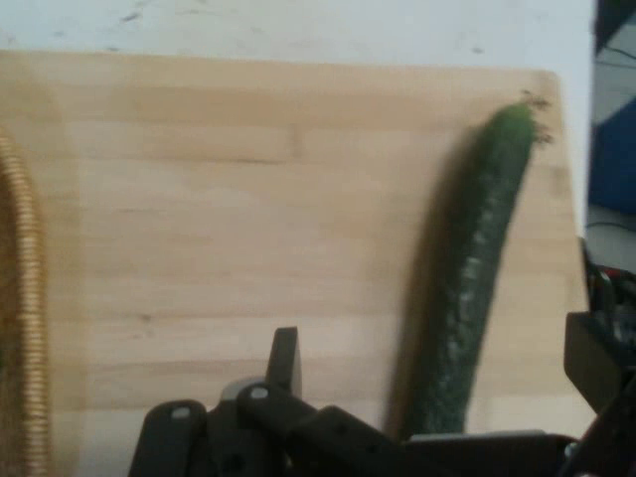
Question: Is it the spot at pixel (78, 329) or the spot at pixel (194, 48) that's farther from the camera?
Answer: spot at pixel (194, 48)

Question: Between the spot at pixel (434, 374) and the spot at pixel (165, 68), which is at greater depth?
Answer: spot at pixel (165, 68)

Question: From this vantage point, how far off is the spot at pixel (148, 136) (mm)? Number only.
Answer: 356

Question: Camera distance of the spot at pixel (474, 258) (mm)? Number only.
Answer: 330

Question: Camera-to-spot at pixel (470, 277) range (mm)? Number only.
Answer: 326

